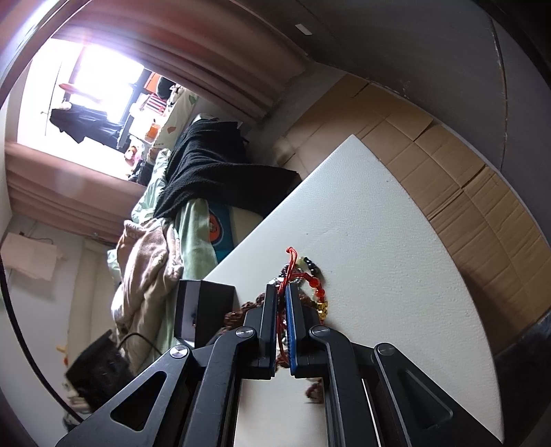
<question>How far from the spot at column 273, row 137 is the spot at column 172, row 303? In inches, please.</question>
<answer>Straight line: 45.0 in.</answer>
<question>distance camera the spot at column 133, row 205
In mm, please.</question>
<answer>Close to 1668 mm.</answer>
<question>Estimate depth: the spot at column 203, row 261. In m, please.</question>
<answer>About 0.545 m from the camera.</answer>
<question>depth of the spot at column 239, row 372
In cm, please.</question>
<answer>Looks like 6.5 cm.</answer>
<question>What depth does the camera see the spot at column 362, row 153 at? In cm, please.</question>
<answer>Somewhere near 20.6 cm.</answer>
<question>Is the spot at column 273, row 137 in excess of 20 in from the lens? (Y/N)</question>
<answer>Y</answer>
